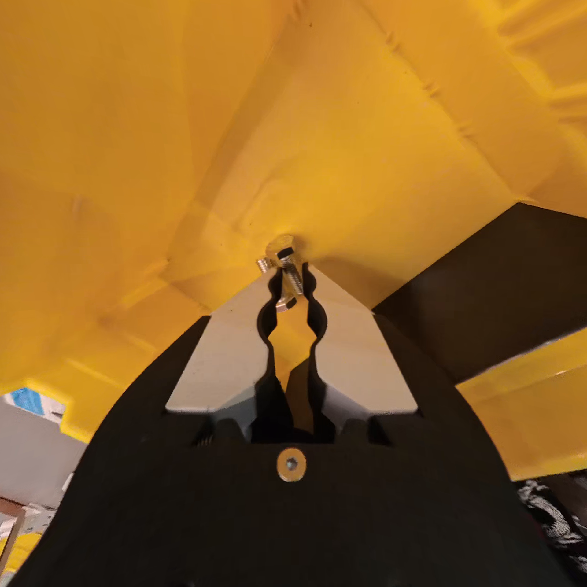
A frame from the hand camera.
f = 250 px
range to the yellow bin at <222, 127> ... 117 mm.
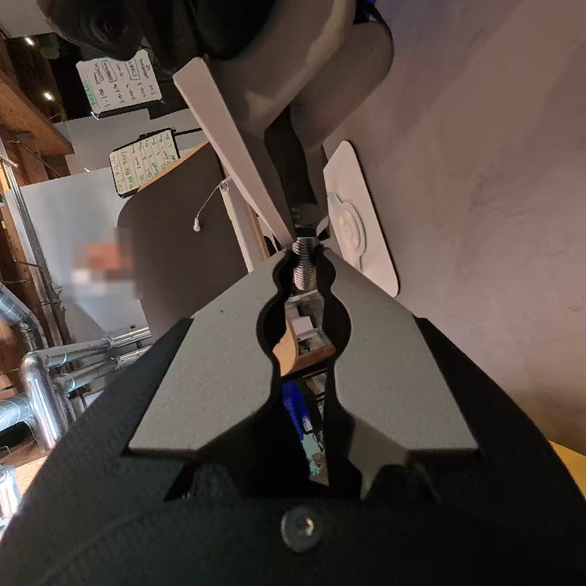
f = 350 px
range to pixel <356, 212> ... 493 mm.
